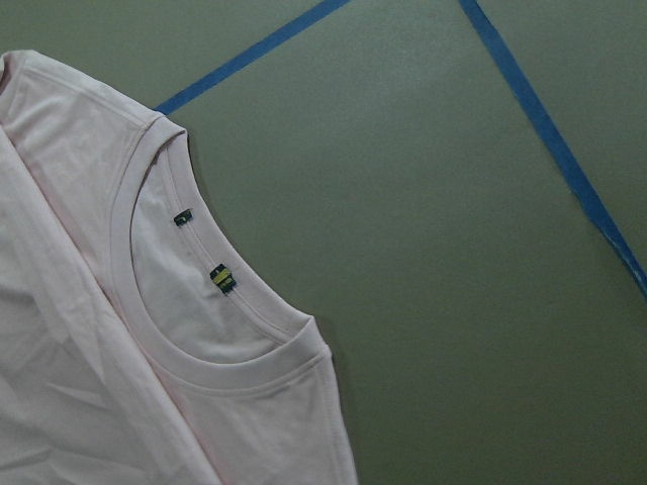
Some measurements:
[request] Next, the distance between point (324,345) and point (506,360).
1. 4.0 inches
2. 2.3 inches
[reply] 1
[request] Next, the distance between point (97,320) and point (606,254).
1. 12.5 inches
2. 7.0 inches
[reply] 1
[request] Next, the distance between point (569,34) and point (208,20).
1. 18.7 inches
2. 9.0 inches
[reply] 2
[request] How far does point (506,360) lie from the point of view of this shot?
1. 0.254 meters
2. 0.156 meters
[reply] 1
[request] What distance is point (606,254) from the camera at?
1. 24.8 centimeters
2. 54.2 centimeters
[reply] 1
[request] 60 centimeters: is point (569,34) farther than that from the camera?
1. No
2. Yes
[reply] 1
